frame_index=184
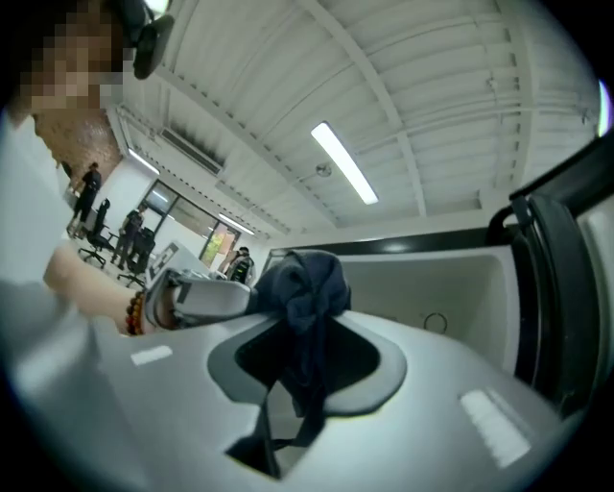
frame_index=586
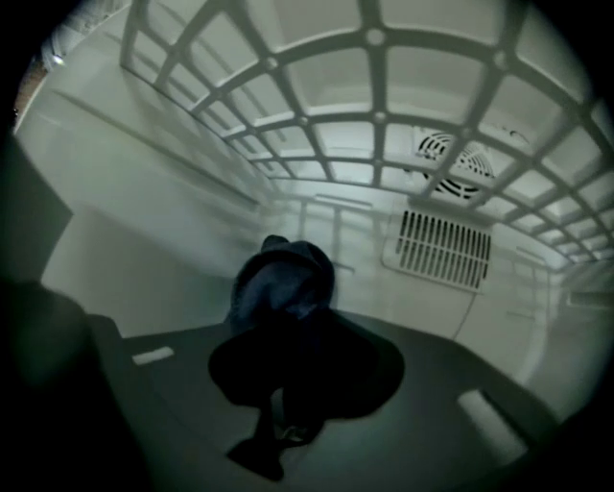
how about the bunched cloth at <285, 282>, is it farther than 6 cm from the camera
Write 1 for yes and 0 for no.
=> 1
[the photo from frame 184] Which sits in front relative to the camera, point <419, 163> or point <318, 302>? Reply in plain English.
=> Pretty sure it's point <318, 302>.
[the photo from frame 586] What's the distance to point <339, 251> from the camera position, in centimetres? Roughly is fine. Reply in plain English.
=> Depth: 12 cm.
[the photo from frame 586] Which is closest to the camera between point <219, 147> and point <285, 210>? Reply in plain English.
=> Point <219, 147>, it seems.
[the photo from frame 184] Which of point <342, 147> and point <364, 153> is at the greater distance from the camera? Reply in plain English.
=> Point <364, 153> is the farther one.
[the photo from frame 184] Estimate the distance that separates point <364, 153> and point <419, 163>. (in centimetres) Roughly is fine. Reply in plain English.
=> It comes to 72 cm.
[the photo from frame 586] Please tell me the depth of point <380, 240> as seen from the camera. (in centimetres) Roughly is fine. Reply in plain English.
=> 11 cm from the camera.
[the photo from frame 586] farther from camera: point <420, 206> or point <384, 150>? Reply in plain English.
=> Point <420, 206> is the more distant one.
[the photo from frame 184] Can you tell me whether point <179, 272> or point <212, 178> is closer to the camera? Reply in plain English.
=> Going with point <179, 272>.
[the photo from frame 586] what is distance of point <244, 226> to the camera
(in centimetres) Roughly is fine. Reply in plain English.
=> Around 13 cm.
